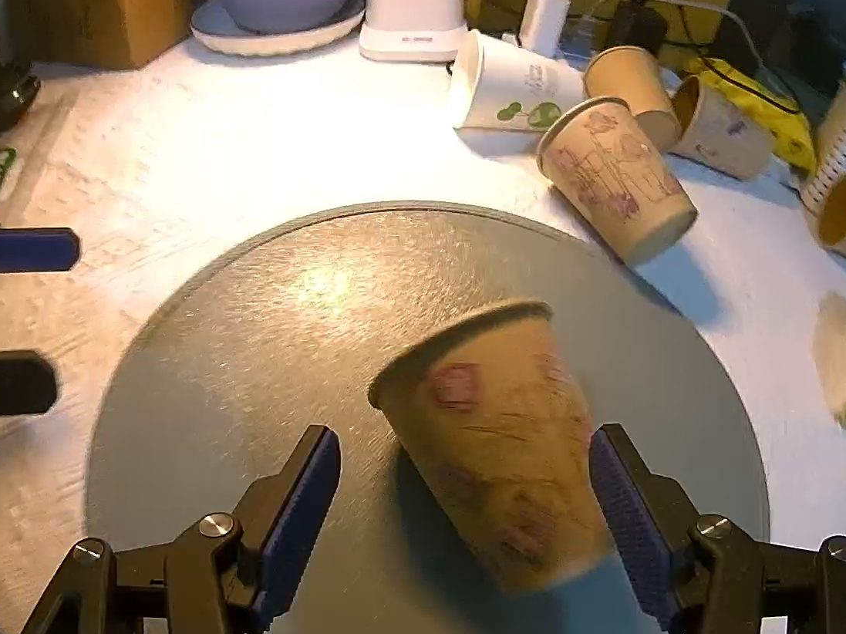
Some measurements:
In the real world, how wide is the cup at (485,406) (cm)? About 5.4 centimetres
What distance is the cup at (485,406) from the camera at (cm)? About 13.2 centimetres
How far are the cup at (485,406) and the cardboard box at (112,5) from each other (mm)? About 449 millimetres
